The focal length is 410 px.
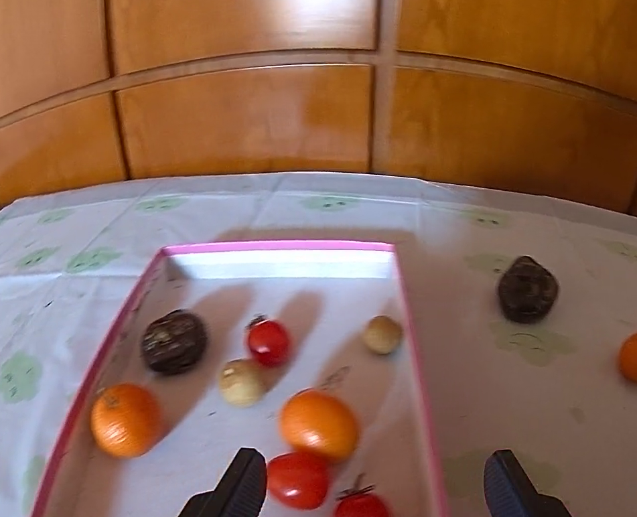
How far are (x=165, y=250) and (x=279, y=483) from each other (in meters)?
0.22

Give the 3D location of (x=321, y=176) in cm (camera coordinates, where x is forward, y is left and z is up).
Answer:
(52.1, -0.2, 10.5)

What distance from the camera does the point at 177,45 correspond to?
0.49m

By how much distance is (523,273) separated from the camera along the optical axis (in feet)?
0.94

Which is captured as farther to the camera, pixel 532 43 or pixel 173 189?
pixel 173 189

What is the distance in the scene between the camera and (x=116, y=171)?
0.60m

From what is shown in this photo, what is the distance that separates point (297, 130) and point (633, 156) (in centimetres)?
46.9

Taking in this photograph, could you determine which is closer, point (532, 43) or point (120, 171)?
point (532, 43)

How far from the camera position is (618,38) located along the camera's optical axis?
0.37m

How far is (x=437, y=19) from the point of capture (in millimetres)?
427

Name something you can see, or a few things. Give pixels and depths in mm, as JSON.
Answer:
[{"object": "pink-rimmed tray", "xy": [390, 414], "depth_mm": 213}]

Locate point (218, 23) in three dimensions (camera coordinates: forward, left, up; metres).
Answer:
(0.469, 0.138, 0.315)

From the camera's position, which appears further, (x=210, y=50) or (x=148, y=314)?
(x=210, y=50)

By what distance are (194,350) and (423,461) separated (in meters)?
0.15

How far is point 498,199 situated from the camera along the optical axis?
473 mm

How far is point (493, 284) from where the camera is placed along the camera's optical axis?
0.33m

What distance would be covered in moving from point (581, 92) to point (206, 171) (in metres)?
0.53

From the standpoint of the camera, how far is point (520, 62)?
431 millimetres
